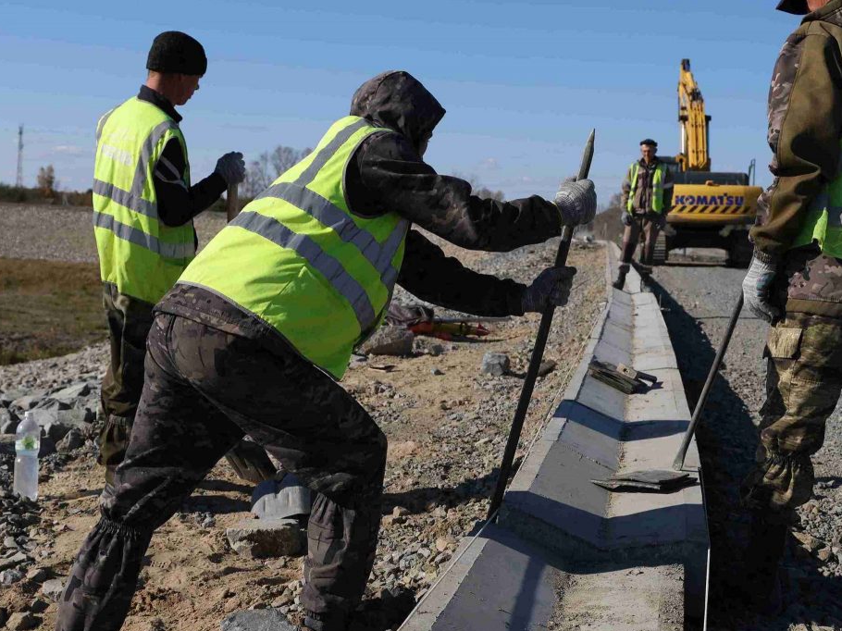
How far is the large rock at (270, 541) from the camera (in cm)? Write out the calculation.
Edges: (226, 538), (305, 538)
True span ≈ 32.6 cm
Span in the image = 305 − 226 = 79 px
Focal length ≈ 1050 px
Depth = focal length × true span ÷ span in the image = 1050 × 32.6 ÷ 79 = 433.3 cm
